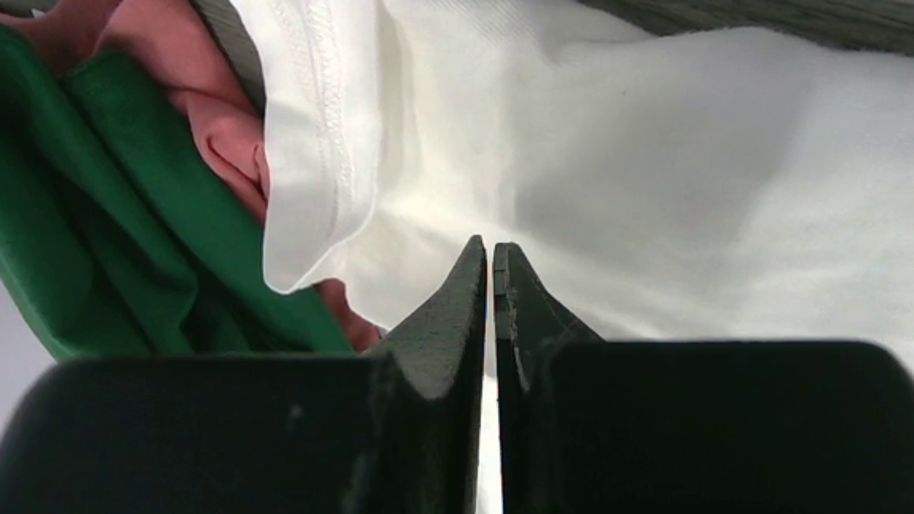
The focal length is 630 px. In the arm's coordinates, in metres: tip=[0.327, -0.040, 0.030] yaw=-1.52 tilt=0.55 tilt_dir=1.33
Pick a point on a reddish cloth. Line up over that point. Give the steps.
Reddish cloth: at (142, 23)
Going straight down, the gripper lands at: (506, 236)
Error right in the picture ≈ -0.126 m
Error up in the picture ≈ 0.023 m
Picture right, in the arm's axes = (cos(yaw), sin(yaw)) = (cos(-1.52), sin(-1.52)) = (0.051, -0.999)
Picture up, in the arm's axes = (-sin(yaw), cos(yaw)) = (0.999, 0.051)
Move = error right * picture right + error up * picture up = -0.126 * (0.051, -0.999) + 0.023 * (0.999, 0.051) = (0.017, 0.127) m
Target = tip + move = (0.327, -0.040) + (0.017, 0.127) = (0.344, 0.087) m
Length of the move = sqrt(0.017^2 + 0.127^2) = 0.128 m
Already lined up (within 0.02 m)? 0.128 >= 0.02, so no
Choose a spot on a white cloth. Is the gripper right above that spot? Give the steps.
White cloth: at (748, 181)
Going straight down, the gripper lands at: (506, 236)
Error right in the picture ≈ 0.048 m
Error up in the picture ≈ 0.043 m
Picture right, in the arm's axes = (cos(yaw), sin(yaw)) = (cos(-1.52), sin(-1.52)) = (0.051, -0.999)
Picture up, in the arm's axes = (-sin(yaw), cos(yaw)) = (0.999, 0.051)
Move = error right * picture right + error up * picture up = 0.048 * (0.051, -0.999) + 0.043 * (0.999, 0.051) = (0.045, -0.046) m
Target = tip + move = (0.327, -0.040) + (0.045, -0.046) = (0.372, -0.086) m
Length of the move = sqrt(0.045^2 + (-0.046)^2) = 0.064 m
Lined up (within 0.02 m)? 0.064 >= 0.02, so no
